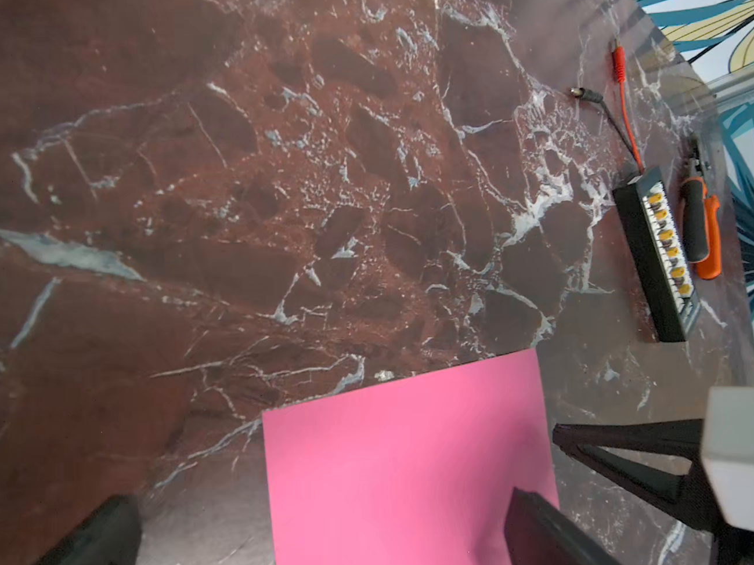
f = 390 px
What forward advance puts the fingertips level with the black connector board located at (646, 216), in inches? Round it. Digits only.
10
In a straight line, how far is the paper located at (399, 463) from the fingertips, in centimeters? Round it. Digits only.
10
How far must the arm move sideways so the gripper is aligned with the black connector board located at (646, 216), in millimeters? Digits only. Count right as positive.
281
